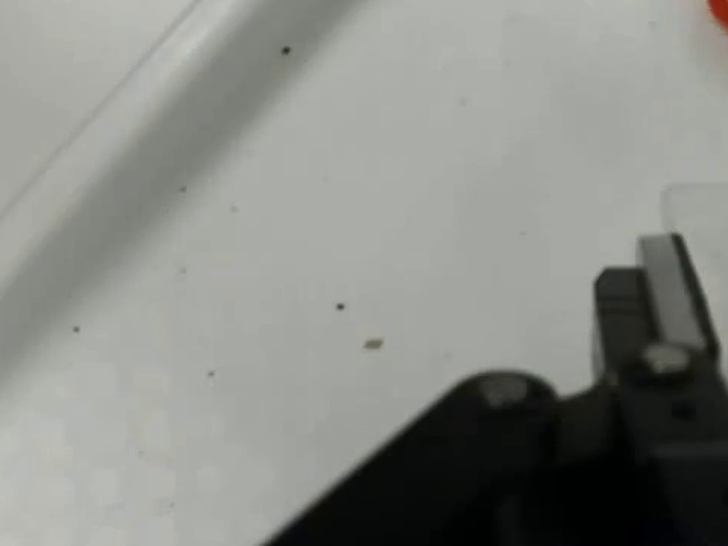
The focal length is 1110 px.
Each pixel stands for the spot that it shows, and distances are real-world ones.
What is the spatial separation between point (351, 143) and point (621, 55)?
6.6 centimetres

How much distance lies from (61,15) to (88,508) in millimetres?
113

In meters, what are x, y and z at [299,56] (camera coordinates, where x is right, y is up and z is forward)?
(-0.015, 0.051, 0.263)

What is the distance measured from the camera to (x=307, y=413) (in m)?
0.262

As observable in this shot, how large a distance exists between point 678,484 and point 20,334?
0.652ft

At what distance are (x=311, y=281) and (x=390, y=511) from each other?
16.0cm

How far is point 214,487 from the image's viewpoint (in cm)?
26.5

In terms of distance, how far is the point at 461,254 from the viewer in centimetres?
25.7

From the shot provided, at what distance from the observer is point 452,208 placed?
0.846 feet

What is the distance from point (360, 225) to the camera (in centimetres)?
26.1

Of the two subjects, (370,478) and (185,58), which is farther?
(185,58)

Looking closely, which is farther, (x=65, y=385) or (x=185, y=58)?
(x=65, y=385)

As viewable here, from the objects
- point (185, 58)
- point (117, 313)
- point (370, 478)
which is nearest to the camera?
point (370, 478)

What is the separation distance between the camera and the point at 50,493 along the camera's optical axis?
0.889 ft

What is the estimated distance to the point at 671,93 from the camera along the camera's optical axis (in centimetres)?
25.0

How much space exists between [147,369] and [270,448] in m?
0.034

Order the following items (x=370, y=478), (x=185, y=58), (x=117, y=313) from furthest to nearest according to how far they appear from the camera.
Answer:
1. (x=117, y=313)
2. (x=185, y=58)
3. (x=370, y=478)

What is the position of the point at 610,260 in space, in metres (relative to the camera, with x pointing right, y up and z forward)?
(0.057, 0.003, 0.252)

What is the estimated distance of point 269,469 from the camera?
0.863 feet

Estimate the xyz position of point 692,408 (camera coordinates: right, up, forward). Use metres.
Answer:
(0.035, -0.015, 0.117)

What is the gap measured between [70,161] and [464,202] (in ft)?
0.280

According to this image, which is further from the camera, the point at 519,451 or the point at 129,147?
the point at 129,147

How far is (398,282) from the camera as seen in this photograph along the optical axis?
25.9 centimetres
